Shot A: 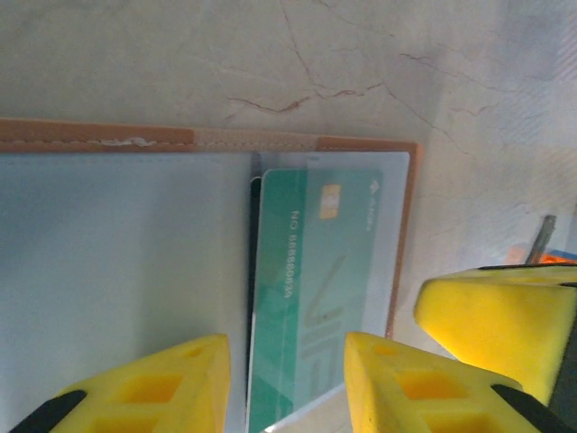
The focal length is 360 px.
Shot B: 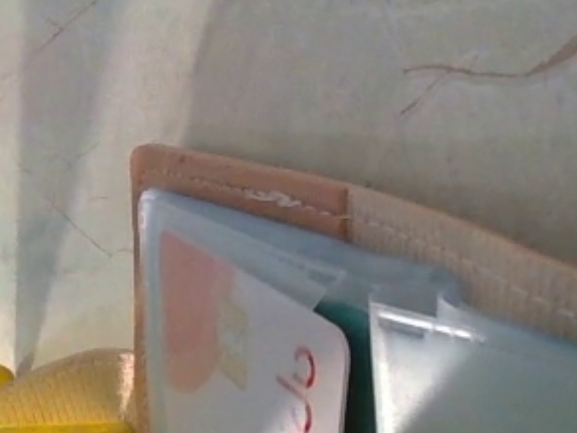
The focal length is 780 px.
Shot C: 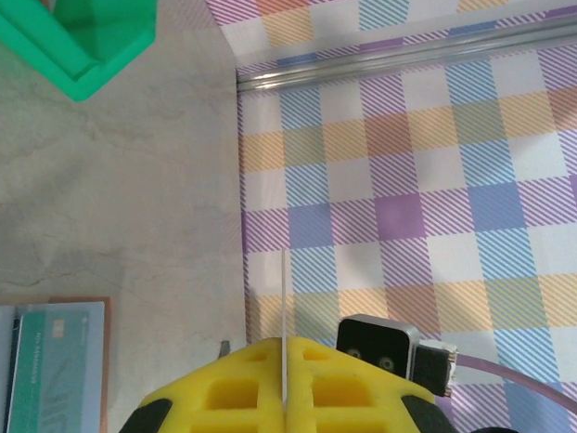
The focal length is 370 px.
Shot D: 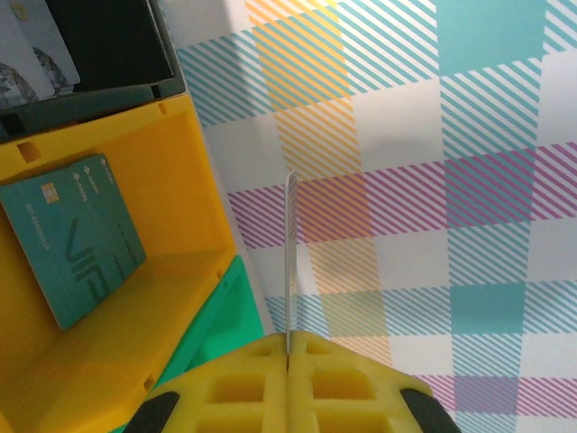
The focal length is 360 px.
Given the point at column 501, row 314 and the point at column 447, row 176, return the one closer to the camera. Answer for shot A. The point at column 501, row 314.
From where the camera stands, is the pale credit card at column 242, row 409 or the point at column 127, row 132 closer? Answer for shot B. The pale credit card at column 242, row 409.
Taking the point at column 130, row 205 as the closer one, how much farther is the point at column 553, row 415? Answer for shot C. Approximately 27.1 centimetres.
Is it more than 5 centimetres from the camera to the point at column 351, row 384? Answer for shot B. Yes.
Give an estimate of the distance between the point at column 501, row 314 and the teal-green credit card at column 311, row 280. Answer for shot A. Approximately 5.4 centimetres.
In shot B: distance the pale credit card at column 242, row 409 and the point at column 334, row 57 Approximately 5.2 centimetres.
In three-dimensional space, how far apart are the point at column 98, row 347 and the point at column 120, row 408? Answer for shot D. Approximately 4.9 centimetres.
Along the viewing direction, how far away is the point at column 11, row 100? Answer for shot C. Approximately 21.8 centimetres.
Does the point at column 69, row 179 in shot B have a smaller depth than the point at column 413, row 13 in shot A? No.
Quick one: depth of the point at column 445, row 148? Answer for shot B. Approximately 9.4 centimetres.
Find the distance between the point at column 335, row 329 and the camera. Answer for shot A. Approximately 12.8 centimetres.
